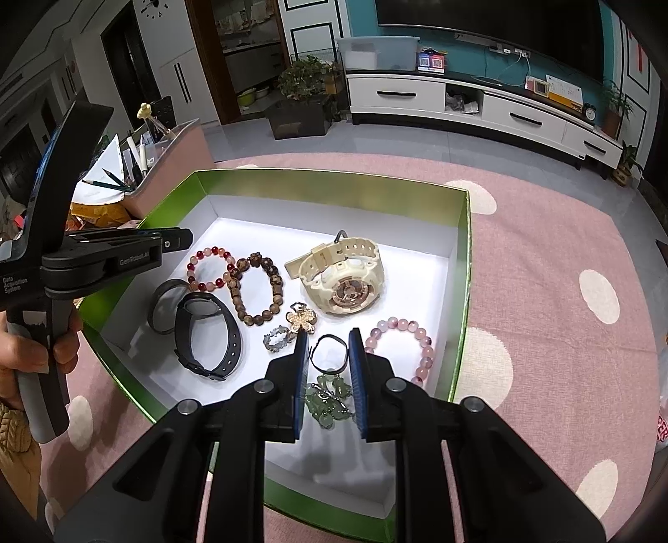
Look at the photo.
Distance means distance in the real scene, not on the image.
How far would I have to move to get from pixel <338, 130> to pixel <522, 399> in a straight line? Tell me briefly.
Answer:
The distance from pixel <338, 130> to pixel <522, 399> is 171 centimeters.
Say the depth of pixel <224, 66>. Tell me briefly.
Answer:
The distance between the lens and pixel <224, 66> is 179 centimeters.
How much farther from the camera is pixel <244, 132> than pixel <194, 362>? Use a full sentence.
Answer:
Pixel <244, 132> is more remote from the camera than pixel <194, 362> by 167 centimeters.
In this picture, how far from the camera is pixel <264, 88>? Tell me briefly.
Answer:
Pixel <264, 88> is at a depth of 268 centimeters.
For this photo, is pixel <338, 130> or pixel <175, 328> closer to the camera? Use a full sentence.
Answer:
From the camera's viewpoint, the closer of pixel <338, 130> and pixel <175, 328> is pixel <175, 328>.
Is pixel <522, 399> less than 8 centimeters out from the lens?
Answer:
no
